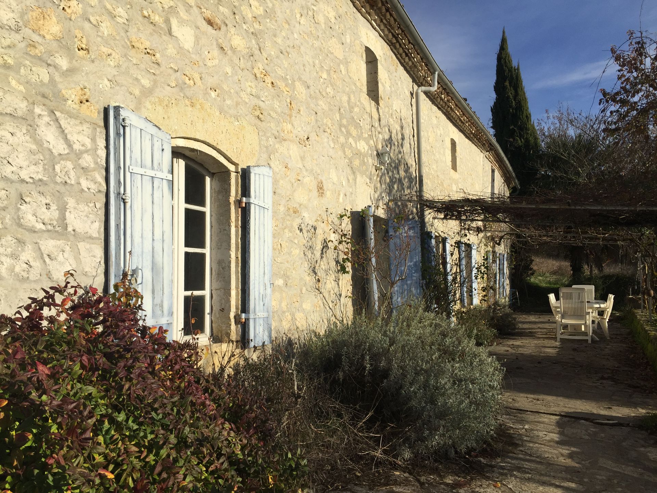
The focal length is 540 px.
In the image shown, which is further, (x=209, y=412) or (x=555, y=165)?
(x=555, y=165)

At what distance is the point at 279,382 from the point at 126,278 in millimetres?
1118

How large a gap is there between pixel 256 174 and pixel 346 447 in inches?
82.5

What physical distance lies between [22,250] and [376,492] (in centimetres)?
223

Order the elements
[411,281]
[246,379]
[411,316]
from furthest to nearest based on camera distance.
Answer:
[411,281]
[411,316]
[246,379]

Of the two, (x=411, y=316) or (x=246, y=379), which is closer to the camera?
(x=246, y=379)

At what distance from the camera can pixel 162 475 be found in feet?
6.22

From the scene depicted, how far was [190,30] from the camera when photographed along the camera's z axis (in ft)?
12.2

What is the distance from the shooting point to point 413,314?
519 cm

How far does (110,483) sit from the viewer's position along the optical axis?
70.1 inches

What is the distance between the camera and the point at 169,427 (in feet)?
6.67

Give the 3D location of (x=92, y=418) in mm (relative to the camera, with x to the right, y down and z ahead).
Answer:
(-771, 560, 1764)

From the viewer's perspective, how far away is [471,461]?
3.53 meters

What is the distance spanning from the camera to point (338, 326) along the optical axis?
5070 mm

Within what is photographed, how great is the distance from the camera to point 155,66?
339 centimetres

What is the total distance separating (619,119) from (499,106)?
17.9 meters

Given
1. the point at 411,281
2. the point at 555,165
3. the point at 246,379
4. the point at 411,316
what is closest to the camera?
the point at 246,379

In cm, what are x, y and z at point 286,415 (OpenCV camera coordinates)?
(-24, 95, 304)

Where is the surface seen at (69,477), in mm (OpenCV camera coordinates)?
(-756, 673, 1577)

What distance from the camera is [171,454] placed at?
198cm

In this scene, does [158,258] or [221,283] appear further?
[221,283]

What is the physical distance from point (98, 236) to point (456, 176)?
931cm

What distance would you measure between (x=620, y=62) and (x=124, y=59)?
13.5 feet
